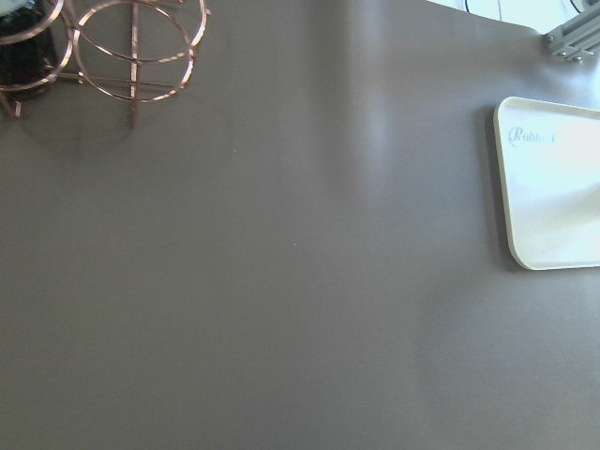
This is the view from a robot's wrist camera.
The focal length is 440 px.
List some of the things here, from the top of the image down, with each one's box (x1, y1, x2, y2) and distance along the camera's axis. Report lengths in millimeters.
1. black jar: [0, 0, 57, 100], 311 mm
2. white plastic tray: [495, 98, 600, 270], 581 mm

